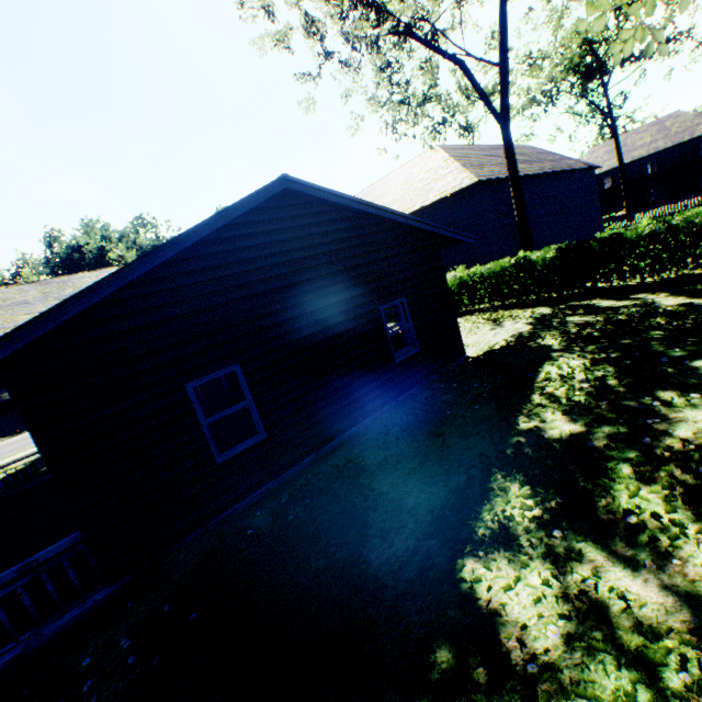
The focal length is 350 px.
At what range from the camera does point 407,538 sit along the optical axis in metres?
4.09

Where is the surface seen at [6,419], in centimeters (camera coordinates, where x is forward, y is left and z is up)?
(4112, 4042, -803)

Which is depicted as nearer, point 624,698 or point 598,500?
point 624,698

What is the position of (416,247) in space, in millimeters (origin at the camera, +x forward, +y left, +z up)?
(10117, -1881, 2988)

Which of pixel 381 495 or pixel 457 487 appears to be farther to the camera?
pixel 381 495

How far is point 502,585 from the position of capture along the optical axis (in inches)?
122

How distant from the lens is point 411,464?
5480mm

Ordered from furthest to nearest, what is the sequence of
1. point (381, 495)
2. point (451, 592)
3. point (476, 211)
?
point (476, 211) → point (381, 495) → point (451, 592)

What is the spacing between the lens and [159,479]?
19.3 ft

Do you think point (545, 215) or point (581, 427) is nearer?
point (581, 427)

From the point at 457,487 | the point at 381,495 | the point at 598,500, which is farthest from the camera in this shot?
the point at 381,495

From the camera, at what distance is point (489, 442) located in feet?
17.6

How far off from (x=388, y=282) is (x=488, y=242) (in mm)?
13318

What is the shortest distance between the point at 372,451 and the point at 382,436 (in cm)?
65

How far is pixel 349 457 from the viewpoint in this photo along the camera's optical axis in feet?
22.1

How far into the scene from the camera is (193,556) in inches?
206

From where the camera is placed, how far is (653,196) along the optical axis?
158 feet

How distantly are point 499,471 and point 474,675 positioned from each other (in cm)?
240

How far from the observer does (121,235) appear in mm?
58531

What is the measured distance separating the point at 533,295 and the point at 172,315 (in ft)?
46.6

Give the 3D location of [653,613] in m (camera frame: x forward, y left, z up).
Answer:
(2.54, -2.18, -1.90)

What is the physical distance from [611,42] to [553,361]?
40.7 metres

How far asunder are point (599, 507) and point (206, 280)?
6.62 m
